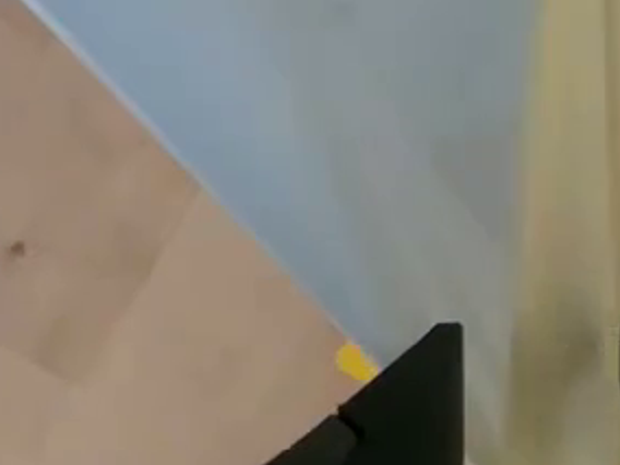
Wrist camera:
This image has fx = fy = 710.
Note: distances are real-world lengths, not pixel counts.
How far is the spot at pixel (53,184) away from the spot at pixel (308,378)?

approximately 91 millimeters

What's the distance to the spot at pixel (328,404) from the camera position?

approximately 232 millimeters

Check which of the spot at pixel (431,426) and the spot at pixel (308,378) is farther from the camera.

the spot at pixel (308,378)

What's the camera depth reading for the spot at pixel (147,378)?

approximately 237 millimeters

